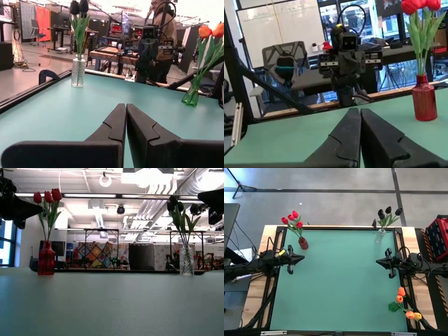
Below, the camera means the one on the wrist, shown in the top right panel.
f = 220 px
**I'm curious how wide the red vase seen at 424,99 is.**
I'd say 2.2 inches.

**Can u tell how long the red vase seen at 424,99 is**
Roughly 4.8 inches.

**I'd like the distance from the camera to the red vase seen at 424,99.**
The depth is 23.1 inches.

